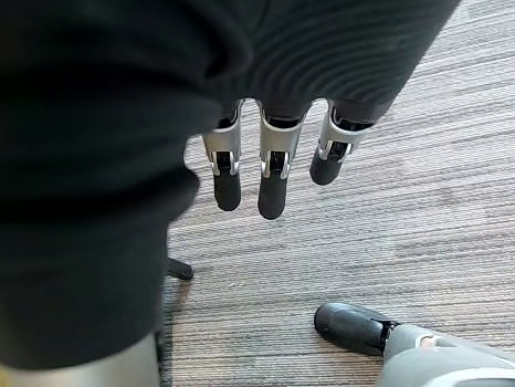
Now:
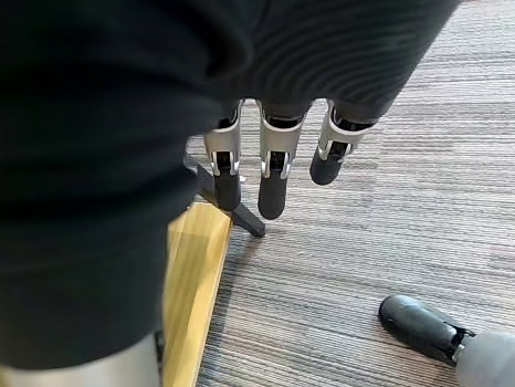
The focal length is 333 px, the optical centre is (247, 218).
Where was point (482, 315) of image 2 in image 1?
[403, 303]
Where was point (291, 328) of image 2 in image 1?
[239, 364]
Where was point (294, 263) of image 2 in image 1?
[228, 297]
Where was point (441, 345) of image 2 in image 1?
[373, 342]
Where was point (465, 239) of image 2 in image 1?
[371, 236]
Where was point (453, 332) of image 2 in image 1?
[380, 326]
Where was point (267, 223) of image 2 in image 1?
[195, 263]
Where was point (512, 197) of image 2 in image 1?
[400, 190]
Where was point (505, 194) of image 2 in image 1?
[394, 188]
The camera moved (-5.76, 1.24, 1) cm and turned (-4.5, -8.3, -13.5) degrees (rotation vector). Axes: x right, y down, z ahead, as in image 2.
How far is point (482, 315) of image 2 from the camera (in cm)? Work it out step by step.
Match in image 1: (403, 303)
Lens distortion: small
Without the rotation = (403, 303) rotated by (4.5, 8.3, 13.5) degrees = (438, 323)
Shift in x = 438 − 482 = -44 px
Pixels from centre = 438 − 247 = 191 px
Depth = (focal length × move right − pixels from centre × move ahead) ÷ shift = (333 × (-5.76) − 191 × 1) ÷ (-44) = (-1918.08 − 191) ÷ (-44) = -2109.08 ÷ (-44) = 47.9 cm
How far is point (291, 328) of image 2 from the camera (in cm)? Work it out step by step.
Match in image 1: (239, 364)
Lens distortion: small
Without the rotation = (239, 364) rotated by (4.5, 8.3, 13.5) degrees = (257, 334)
Shift in x = 257 − 291 = -34 px
Pixels from centre = 257 − 247 = 10 px
Depth = (focal length × move right − pixels from centre × move ahead) ÷ shift = (333 × (-5.76) − 10 × 1) ÷ (-34) = (-1918.08 − 10) ÷ (-34) = -1928.08 ÷ (-34) = 56.7 cm
